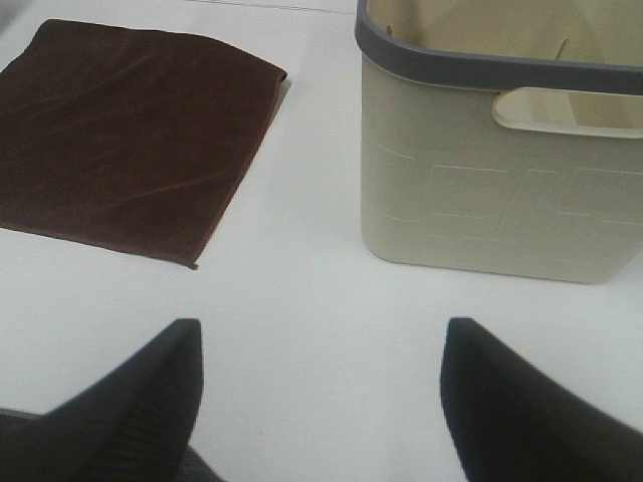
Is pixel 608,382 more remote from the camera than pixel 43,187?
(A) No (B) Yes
A
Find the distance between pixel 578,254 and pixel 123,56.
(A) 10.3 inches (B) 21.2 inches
B
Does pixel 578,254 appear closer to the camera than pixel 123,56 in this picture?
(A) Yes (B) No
A
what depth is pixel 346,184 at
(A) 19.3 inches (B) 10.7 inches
A
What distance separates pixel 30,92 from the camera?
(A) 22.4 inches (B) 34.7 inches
A
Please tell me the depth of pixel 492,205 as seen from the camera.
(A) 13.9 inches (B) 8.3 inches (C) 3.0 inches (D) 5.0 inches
A
